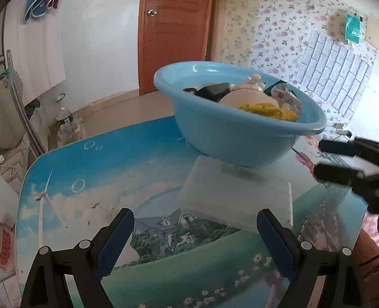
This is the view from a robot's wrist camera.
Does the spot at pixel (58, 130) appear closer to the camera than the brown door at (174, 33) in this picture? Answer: yes
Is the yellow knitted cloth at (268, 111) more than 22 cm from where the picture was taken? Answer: no
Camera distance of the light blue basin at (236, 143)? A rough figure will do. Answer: 16 cm
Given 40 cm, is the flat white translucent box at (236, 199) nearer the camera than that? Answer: yes
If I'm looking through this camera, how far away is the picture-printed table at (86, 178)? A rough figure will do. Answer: 18 cm
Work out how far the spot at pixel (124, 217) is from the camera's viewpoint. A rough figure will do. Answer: 9 cm
